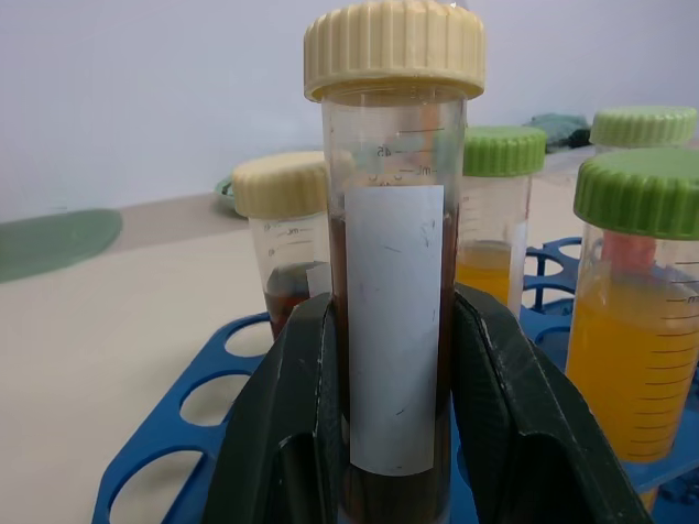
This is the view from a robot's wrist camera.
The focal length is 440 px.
the spot at x=367, y=508 distance from viewpoint ... 3.5in
measured depth of the pale yellow cap @ x=394, y=51 ... 2.6in
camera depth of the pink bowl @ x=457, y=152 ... not in the image
